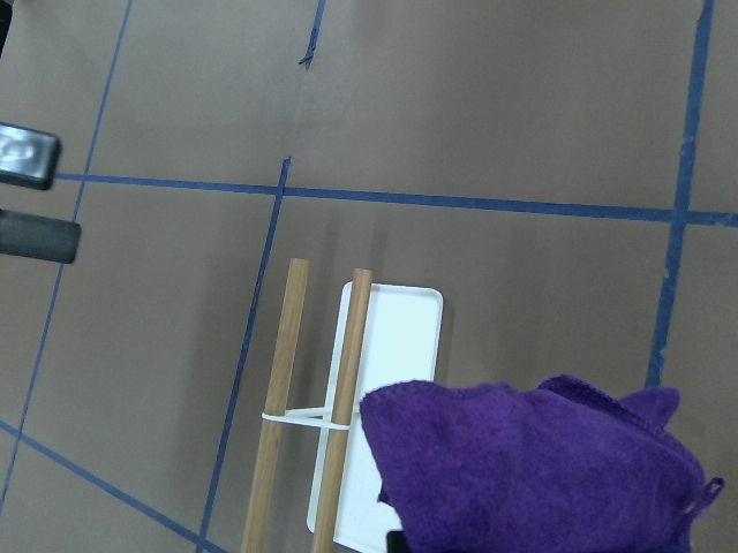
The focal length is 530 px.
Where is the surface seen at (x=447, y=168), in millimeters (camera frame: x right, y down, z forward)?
(74, -102, 511)

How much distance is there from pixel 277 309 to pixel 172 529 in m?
0.285

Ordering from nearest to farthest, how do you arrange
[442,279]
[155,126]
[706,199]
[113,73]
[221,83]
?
[706,199], [442,279], [221,83], [155,126], [113,73]

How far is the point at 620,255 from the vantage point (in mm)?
420

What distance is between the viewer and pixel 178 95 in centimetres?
74.6

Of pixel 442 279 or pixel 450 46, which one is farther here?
pixel 450 46

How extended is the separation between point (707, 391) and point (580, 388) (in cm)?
20.1

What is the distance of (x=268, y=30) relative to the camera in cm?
67.4

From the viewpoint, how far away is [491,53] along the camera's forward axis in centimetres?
50.8

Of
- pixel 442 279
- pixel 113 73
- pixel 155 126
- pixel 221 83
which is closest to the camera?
pixel 442 279

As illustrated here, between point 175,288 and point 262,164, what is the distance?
196 millimetres

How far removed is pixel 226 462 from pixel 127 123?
1.716ft

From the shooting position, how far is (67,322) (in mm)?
788

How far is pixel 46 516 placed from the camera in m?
0.735

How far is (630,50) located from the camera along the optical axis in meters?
0.443

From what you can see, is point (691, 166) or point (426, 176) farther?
point (426, 176)

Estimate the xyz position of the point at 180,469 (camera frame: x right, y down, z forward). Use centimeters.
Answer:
(-22.1, 22.7, 62.1)

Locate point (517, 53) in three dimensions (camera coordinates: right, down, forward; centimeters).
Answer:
(13.6, -20.6, 49.5)

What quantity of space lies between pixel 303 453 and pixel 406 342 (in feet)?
0.525

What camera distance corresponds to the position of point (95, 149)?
2.720 feet

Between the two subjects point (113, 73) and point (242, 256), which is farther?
point (113, 73)

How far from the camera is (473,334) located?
470 millimetres

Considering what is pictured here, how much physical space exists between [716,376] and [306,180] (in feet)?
1.400
